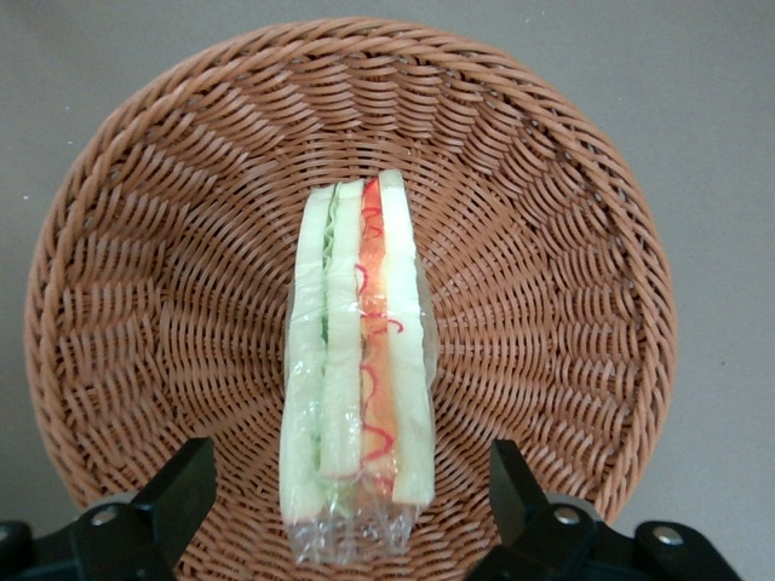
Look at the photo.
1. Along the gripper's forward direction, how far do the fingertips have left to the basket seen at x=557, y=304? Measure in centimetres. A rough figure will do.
Close to 9 cm.
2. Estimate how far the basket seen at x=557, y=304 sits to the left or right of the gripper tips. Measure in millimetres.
It's 102 mm to the right.
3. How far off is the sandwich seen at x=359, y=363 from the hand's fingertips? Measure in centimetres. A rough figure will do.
I estimate 3 cm.
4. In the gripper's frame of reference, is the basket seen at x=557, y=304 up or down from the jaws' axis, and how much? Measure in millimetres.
Go 33 mm up.
